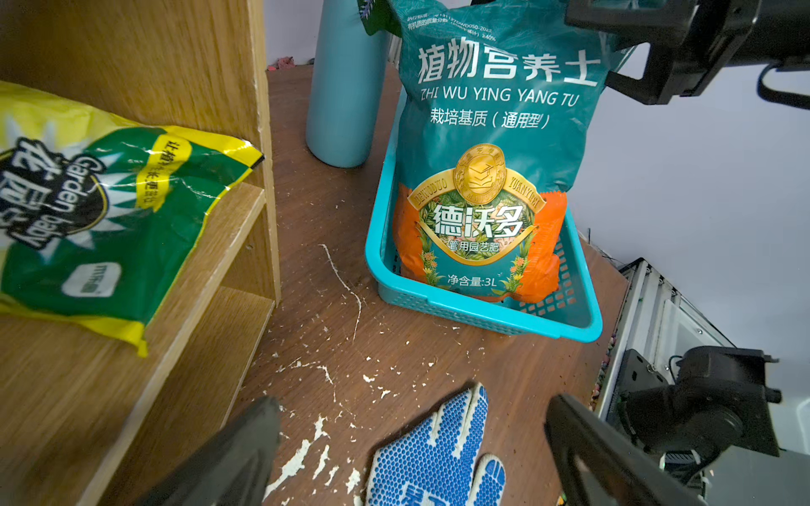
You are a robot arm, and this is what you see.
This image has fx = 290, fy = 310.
- lateral correction for the basket at (x=572, y=306) (inches; positive means right): 7
- offset from gripper axis to the glove at (x=423, y=466) (inches; use signs: + is right and down): (1, 8)
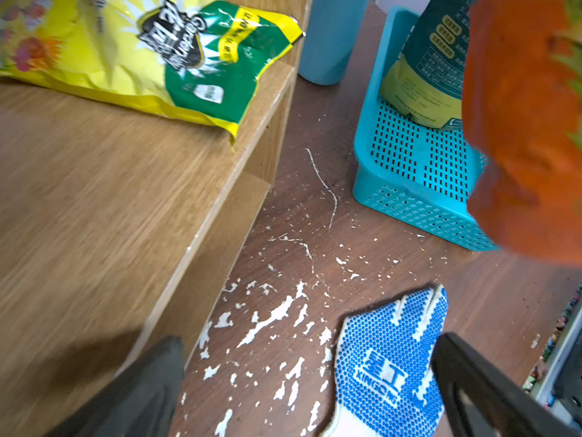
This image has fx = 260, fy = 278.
- lateral correction for the basket at (x=419, y=165) (inches; positive means right): 7
- offset from gripper axis to the blue dotted glove at (x=388, y=396) (inches; count right and down as positive): (3, 8)
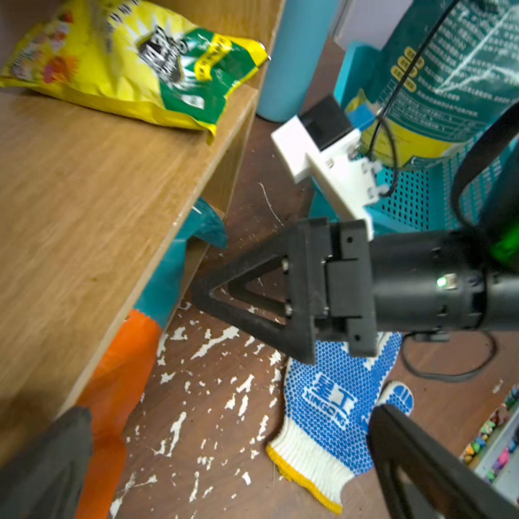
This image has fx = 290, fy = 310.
- lateral correction for the glove at (x=318, y=451) (inches; use signs: + is right): 3
- offset from gripper axis to the bag at (x=122, y=58) (inches; count right and down as positive): (-2, -4)
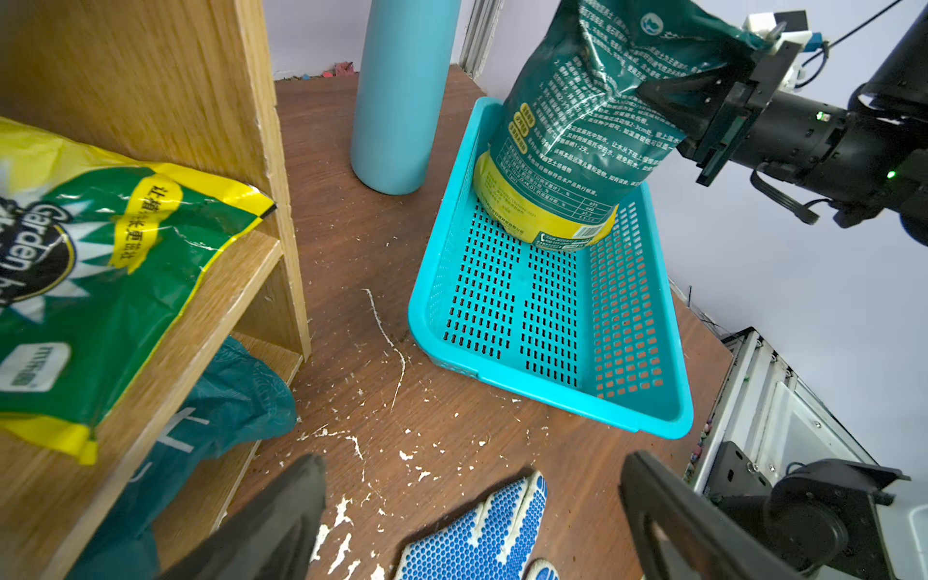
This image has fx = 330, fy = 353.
- lateral correction for the bag at (x=578, y=141) (inches; use signs: + is right): 4
- offset from gripper axis to the blue dotted glove at (x=481, y=548) (inches; positive means right and down): (0, 8)
